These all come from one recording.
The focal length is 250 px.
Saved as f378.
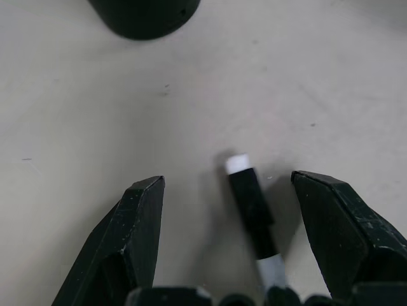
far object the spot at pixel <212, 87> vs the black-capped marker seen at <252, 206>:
the spot at pixel <212, 87>
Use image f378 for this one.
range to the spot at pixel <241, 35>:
13.1 cm
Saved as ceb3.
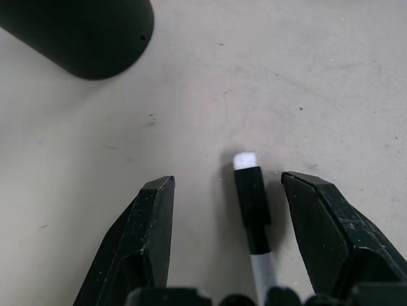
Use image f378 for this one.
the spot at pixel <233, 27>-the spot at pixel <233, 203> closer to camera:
the spot at pixel <233, 203>
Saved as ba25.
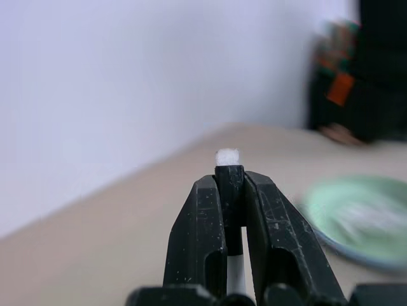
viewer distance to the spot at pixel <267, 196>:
7.7 cm
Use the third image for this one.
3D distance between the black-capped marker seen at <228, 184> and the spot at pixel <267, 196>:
1.8 cm
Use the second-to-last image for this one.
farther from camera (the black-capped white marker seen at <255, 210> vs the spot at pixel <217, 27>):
the spot at pixel <217, 27>
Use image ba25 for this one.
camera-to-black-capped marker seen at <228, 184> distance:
9.2 cm
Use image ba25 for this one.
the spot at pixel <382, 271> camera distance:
31.2 cm
